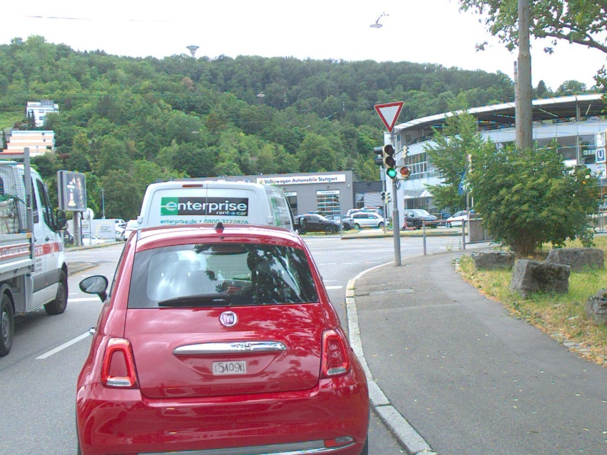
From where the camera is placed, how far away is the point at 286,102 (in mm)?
36386

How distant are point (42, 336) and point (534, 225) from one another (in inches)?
447

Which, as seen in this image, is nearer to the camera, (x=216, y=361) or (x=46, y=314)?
(x=216, y=361)

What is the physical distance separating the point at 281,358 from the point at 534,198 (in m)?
14.5

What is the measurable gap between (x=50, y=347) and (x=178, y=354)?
603 cm

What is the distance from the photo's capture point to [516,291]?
1123 cm

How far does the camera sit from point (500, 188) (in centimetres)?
1812

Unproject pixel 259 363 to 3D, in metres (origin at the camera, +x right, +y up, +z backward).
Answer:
(-0.23, -0.68, -4.03)

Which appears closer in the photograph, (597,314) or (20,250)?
(597,314)

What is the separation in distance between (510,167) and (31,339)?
12125mm

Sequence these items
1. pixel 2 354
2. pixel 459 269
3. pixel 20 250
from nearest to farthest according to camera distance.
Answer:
pixel 2 354, pixel 20 250, pixel 459 269

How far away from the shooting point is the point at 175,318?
4.12 meters

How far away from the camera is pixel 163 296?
4217mm

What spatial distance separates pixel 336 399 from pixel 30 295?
290 inches

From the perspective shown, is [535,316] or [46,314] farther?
[46,314]

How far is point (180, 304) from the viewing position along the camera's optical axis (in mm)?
4078

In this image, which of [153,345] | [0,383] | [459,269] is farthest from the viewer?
[459,269]

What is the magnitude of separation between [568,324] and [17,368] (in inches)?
245

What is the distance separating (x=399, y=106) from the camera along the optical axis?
19.6m

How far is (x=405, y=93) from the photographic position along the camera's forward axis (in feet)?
63.6

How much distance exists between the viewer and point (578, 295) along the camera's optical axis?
10.7 metres

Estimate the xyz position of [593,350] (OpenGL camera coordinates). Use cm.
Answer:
(299, -120, -777)

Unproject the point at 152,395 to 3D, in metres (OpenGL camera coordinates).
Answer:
(-0.76, -0.81, -3.92)
